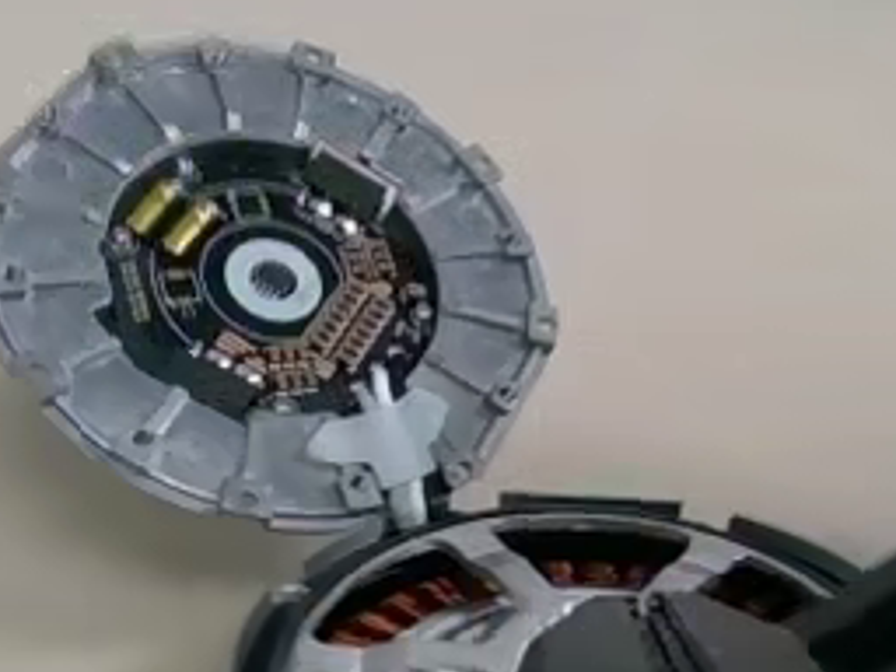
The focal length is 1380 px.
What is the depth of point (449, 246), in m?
0.21
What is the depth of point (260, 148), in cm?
20.3
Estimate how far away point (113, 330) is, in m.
0.19
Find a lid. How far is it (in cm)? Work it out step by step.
Position in the image: (253, 274)
Endpoints: (28, 122), (496, 449)
Size in pixels = √((496 - 28)² + (449 - 122)²) = 571 px
Real size ≈ 8.1 cm
Distance from the camera = focal length × real size / size in pixels = 1380 × 8.1 / 571 = 19.6 cm
